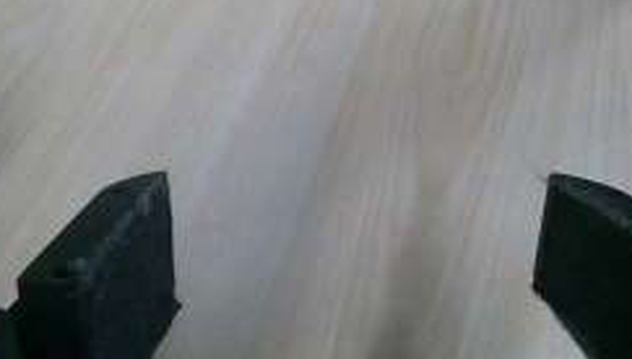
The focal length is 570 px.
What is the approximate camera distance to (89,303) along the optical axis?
0.229ft

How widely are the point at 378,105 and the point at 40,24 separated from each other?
139 mm

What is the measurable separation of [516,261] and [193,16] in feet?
0.489

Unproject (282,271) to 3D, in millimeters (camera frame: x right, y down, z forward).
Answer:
(-10, 27, 164)

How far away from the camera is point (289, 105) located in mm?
196

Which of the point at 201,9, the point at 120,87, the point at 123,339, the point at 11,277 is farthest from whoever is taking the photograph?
the point at 201,9

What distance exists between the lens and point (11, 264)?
6.57 inches

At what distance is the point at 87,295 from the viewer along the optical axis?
0.227ft

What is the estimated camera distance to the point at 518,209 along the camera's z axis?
0.172 metres

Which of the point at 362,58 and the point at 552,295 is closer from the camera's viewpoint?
the point at 552,295

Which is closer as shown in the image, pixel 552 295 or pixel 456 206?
pixel 552 295

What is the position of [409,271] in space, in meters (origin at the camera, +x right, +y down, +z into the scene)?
(0.027, 0.026, 0.163)

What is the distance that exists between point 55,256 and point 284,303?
9.3 cm

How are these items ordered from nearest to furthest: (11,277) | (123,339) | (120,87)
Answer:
(123,339), (11,277), (120,87)

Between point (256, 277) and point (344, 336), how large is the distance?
0.100 feet

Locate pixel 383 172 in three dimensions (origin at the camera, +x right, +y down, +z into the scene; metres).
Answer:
(0.021, -0.002, 0.180)

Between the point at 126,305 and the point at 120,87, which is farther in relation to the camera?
the point at 120,87

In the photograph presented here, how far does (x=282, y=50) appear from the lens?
0.210 meters

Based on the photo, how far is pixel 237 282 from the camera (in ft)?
0.532

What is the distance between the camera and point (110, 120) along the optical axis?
0.195 metres

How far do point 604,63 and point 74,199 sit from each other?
0.616 feet

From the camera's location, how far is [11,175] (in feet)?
0.603

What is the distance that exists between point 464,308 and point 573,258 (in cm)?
6.8
